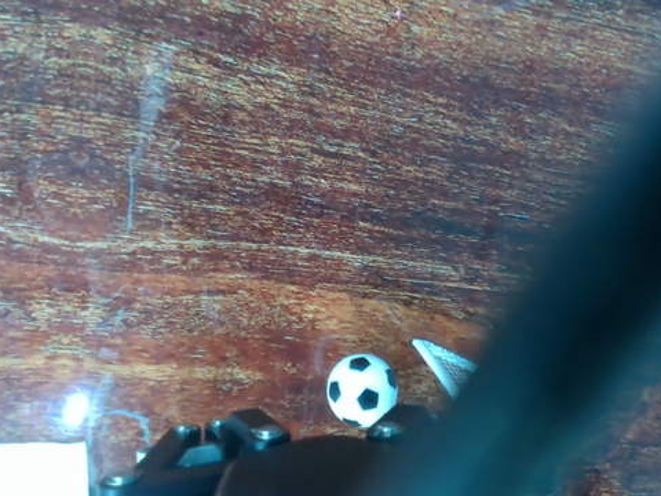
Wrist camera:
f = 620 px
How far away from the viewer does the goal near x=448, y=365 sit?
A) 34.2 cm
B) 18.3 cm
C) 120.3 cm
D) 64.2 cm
A)
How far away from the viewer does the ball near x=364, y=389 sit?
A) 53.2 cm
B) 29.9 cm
B)
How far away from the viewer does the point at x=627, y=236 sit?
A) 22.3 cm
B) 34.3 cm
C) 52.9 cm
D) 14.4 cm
B)
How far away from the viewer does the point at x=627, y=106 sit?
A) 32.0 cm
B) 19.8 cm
A)
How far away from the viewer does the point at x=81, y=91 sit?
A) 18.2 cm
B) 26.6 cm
B)
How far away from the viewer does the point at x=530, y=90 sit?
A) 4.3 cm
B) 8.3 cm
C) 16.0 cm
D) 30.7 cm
D)
